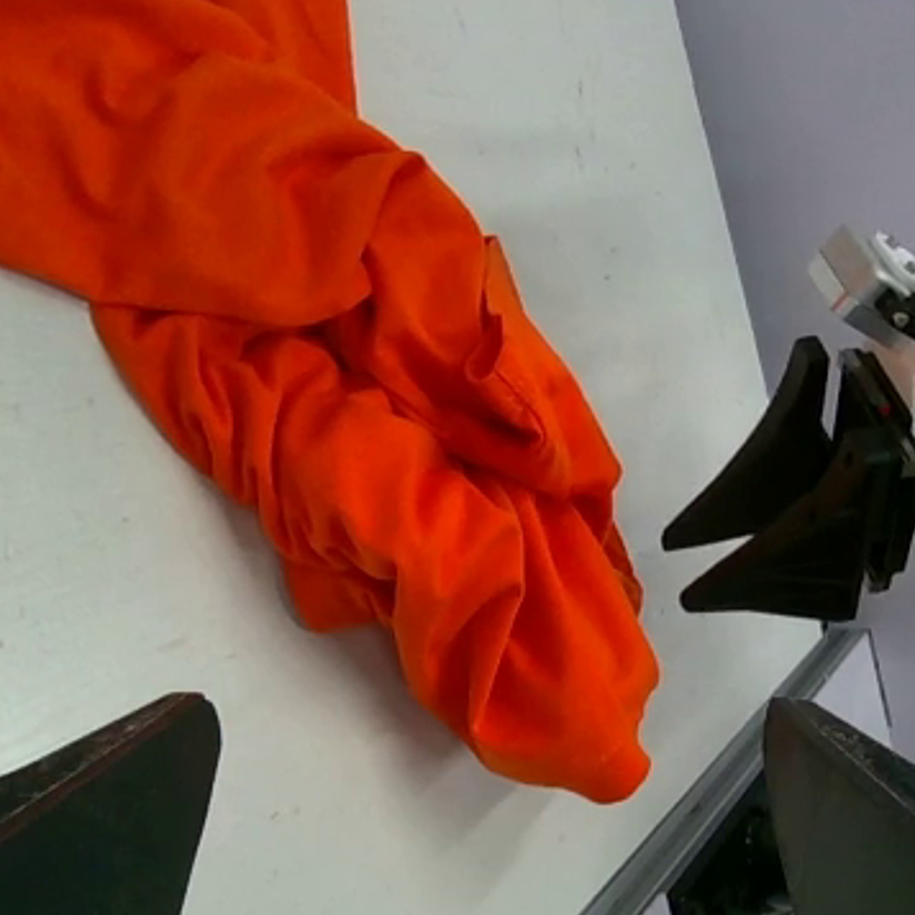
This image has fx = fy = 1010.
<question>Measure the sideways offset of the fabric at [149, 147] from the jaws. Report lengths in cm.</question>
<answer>12 cm to the left</answer>
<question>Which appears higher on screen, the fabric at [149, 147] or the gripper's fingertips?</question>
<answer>the fabric at [149, 147]</answer>
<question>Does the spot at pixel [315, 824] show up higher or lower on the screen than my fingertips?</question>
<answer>lower</answer>
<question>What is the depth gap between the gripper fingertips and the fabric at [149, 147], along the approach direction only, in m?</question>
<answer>0.23 m</answer>
